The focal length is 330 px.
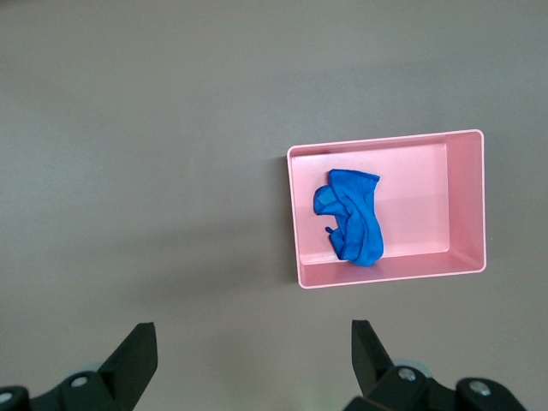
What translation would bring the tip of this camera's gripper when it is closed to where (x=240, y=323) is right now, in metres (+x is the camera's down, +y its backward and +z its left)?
(0.177, -0.508, 0.062)

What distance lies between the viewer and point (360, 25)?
1.972 ft

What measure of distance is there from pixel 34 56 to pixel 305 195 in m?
0.568

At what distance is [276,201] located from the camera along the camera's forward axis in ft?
2.106

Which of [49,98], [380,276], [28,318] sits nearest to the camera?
[380,276]

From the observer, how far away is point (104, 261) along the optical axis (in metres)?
0.658

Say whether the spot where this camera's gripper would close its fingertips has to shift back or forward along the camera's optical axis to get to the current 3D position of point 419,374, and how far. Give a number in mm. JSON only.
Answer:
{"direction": "back", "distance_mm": 59}

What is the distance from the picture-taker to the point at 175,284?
663 mm

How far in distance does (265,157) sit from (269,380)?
459 mm

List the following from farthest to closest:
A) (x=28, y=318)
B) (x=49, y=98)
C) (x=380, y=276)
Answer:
(x=28, y=318) → (x=49, y=98) → (x=380, y=276)

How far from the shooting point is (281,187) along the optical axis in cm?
63.9

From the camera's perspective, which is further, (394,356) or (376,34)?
(394,356)

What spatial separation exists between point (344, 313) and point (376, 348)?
579 millimetres

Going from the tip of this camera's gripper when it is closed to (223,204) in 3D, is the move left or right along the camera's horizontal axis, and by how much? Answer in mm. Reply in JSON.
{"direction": "left", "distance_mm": 90}

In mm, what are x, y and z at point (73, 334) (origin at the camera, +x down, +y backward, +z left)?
(263, -677, 419)

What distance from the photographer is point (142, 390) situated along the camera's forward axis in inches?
5.33

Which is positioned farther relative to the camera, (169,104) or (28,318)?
(28,318)

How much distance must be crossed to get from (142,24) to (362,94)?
1.397 feet

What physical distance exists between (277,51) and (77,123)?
402mm

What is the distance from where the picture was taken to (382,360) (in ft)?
0.376

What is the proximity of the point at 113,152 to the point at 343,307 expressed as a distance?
545 millimetres

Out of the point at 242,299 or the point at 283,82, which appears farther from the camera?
the point at 242,299

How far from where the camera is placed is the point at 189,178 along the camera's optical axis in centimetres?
63.7

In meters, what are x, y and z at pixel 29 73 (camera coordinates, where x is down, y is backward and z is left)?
(-0.250, -0.615, 0.462)

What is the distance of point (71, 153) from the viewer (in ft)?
2.075

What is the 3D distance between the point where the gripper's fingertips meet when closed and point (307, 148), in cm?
43.4

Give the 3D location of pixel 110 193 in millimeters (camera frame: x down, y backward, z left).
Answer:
(-27, -641, 323)
